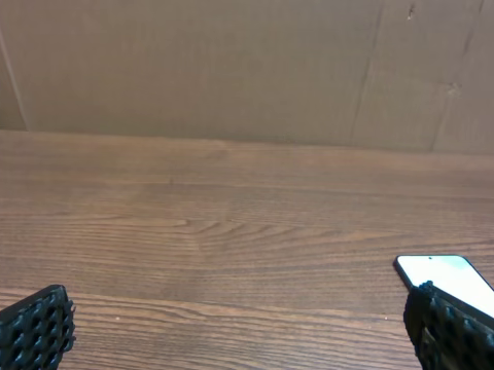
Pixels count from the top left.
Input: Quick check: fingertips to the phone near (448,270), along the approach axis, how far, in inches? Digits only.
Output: 7.4
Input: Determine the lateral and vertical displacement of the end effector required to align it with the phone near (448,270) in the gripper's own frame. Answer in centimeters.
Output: right by 21.4, down by 14.8
